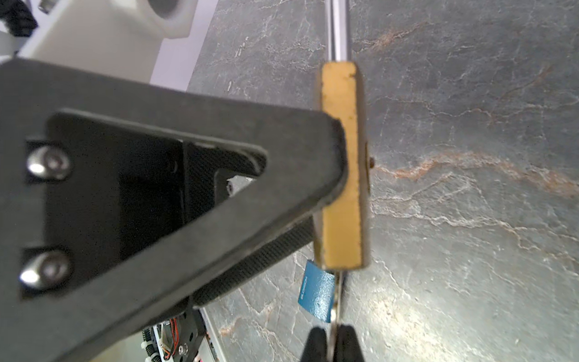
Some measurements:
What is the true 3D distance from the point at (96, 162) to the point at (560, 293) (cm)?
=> 19.9 centimeters.
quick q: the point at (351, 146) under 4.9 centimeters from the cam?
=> No.
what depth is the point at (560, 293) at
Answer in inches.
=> 5.4 inches.
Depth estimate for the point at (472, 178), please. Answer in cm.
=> 17.8 centimeters.
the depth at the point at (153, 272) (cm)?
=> 6.7 centimeters.
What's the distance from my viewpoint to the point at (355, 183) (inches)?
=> 2.6 inches.
